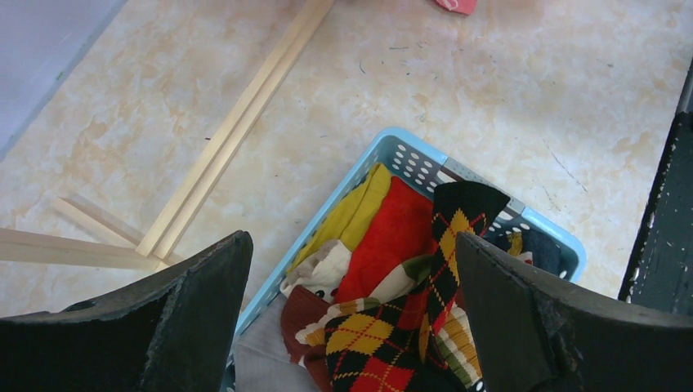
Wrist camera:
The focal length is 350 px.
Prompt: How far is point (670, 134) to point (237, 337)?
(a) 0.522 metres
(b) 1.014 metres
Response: (a) 0.522 metres

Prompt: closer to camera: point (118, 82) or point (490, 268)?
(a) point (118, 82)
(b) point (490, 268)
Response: (b) point (490, 268)

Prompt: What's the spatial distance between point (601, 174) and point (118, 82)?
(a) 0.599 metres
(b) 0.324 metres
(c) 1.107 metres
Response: (a) 0.599 metres

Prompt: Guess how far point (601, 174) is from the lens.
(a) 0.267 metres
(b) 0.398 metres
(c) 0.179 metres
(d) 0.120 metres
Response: (b) 0.398 metres

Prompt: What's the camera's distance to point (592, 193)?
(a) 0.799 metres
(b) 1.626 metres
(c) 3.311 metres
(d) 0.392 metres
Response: (d) 0.392 metres

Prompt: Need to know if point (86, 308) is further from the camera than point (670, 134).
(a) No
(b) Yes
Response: (a) No

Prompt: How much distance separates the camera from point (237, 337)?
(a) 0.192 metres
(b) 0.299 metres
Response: (b) 0.299 metres

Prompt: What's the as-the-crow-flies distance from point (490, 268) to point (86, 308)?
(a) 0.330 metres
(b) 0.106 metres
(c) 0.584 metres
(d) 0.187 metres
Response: (b) 0.106 metres

